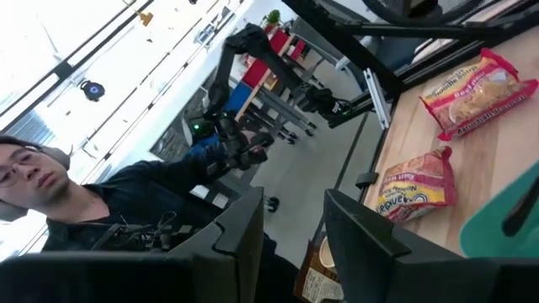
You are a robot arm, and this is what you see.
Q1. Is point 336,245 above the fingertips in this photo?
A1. No.

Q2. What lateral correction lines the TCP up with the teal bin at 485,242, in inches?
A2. Right: 8.5 inches.

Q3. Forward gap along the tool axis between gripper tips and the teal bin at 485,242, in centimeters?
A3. 13.6 centimeters.

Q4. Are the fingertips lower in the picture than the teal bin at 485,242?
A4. No.

